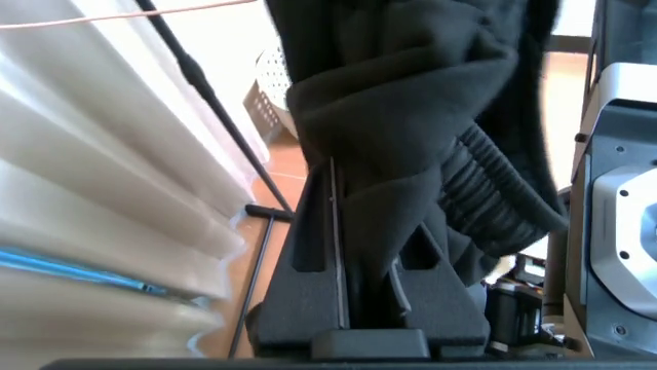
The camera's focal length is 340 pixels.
**please estimate depth for the point at <567, 120>
I need it in cm. Reply in plain English.**
The point at <567, 120> appears at a camera distance of 130.4 cm.

**Estimate how far the point at <186, 326> lies from the point at <155, 232> in the physical scene. I need it in cm. Reply in plain English.**
Straight-line distance, the point at <155, 232> to the point at <186, 326>: 37.4 cm.

**Say which is nearer to the lens: the point at <186, 326> or the point at <155, 232>. Reply in plain English.**
For the point at <186, 326> versus the point at <155, 232>, closer to the camera is the point at <155, 232>.

